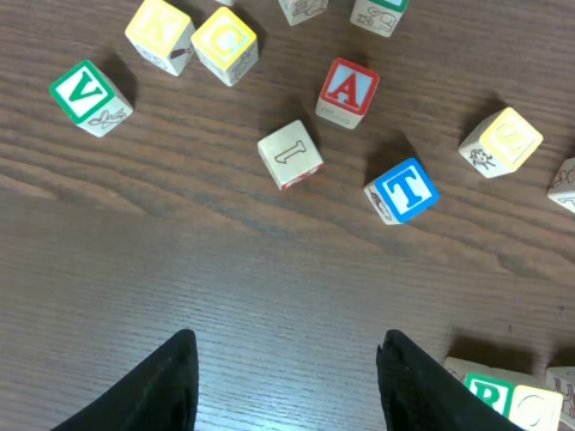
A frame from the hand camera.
is pixel (346, 229) further away than 20 inches from cam
A) Yes
B) No
B)
How far is pixel (569, 193) from me, looking through this camera?
A) 9.5 inches
B) 16.7 inches
A)
Could you estimate how far pixel (356, 326) is from the camera?
A) 14.9 inches
B) 10.2 inches
B)
Based on this photo, what's the distance between pixel (92, 370) and pixel (356, 326)?
A) 6.9 inches
B) 4.2 inches
C) 2.5 inches
D) 1.5 inches
A)
